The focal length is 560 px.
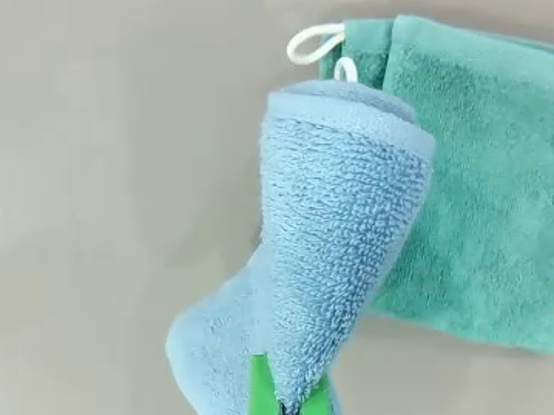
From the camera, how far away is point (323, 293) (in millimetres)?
125

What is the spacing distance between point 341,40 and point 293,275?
207 millimetres

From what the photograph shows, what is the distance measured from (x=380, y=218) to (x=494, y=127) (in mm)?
195

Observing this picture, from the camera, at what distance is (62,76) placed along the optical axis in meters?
0.36

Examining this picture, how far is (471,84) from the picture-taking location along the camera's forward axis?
0.935 ft

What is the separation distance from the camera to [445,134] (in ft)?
0.97

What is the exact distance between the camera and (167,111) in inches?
13.89

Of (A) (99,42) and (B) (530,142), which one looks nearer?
(B) (530,142)

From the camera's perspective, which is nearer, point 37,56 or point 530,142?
point 530,142

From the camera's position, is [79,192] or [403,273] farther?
[79,192]

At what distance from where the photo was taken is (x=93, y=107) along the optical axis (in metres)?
0.36

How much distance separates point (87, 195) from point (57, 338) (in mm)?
118

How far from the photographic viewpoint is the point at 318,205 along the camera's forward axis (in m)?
0.13

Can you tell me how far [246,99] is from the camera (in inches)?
13.45

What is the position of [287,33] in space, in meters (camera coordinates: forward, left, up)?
(0.330, -0.007, 0.106)

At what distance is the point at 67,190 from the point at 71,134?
3.9 centimetres

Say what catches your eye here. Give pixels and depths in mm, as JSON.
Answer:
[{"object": "blue towel", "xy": [310, 307], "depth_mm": 126}, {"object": "mint green towel", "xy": [505, 205], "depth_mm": 296}]

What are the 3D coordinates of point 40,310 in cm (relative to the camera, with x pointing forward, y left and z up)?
(39.9, 18.1, -7.7)
